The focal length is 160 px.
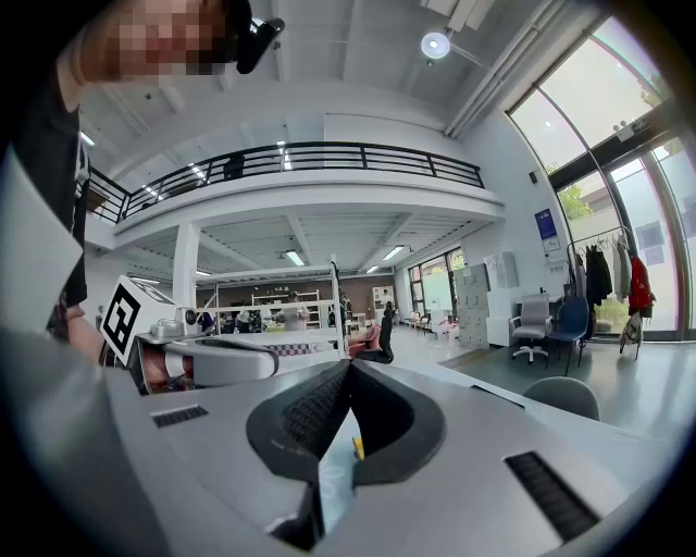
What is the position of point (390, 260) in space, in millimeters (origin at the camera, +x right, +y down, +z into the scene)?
(1212, -576, 4832)

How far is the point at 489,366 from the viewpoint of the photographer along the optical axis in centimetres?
191.1

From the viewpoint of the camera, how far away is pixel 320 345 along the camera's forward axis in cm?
351.6

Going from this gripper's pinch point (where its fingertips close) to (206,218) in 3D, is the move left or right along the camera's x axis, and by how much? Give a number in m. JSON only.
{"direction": "left", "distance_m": 1.942}

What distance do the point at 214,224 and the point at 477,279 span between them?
189.14 inches

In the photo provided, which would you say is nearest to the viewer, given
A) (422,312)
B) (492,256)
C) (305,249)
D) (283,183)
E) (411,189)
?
(283,183)

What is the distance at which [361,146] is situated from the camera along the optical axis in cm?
243.4

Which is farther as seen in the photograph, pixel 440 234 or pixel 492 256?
pixel 440 234

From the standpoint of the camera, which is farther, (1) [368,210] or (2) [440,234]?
(2) [440,234]

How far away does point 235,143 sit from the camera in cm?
329.1

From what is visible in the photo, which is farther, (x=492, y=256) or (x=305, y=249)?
(x=305, y=249)

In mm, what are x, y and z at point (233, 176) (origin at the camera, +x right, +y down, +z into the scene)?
(-2000, -1758, 2181)

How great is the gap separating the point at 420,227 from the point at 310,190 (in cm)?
269.9

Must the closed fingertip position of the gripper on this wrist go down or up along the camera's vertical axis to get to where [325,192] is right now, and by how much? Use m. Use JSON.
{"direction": "up", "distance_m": 1.185}

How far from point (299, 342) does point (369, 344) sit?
1.573 metres

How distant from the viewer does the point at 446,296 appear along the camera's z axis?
15.862 feet

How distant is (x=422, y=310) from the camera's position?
5072 millimetres

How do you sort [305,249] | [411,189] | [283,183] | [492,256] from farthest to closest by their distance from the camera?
[305,249] → [492,256] → [411,189] → [283,183]

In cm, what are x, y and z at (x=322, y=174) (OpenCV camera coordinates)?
(-36.7, -137.3, 191.6)

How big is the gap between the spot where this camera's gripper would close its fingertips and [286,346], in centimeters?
290.0

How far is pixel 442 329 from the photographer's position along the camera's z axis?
432.0 centimetres

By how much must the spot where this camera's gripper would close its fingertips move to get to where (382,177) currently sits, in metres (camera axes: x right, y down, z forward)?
(0.442, -1.455, 1.923)

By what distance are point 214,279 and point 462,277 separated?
4.667 m

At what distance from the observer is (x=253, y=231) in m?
2.907

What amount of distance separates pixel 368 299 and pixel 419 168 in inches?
154.16

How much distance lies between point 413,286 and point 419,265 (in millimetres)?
701

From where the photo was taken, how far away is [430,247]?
4813 millimetres
